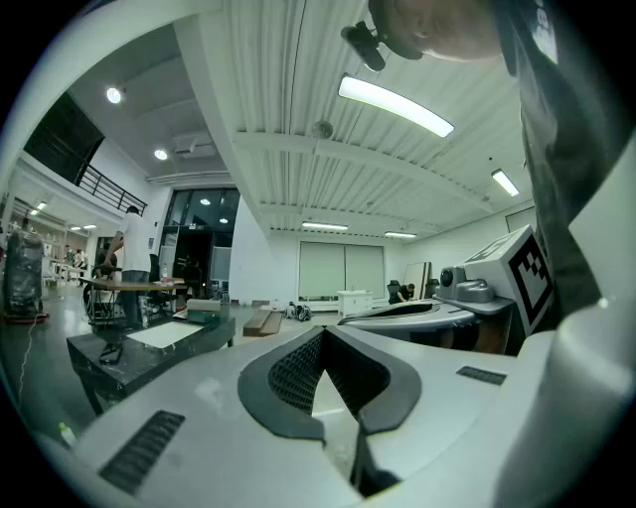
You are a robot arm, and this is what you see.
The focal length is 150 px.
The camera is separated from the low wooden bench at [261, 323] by 310.6 centimetres.
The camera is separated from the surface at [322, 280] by 515.8 centimetres.
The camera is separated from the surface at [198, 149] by 358.0 centimetres.
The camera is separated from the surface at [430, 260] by 462.7 centimetres.
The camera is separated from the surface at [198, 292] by 254.1 centimetres.
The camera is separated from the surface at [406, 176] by 199.8 centimetres.
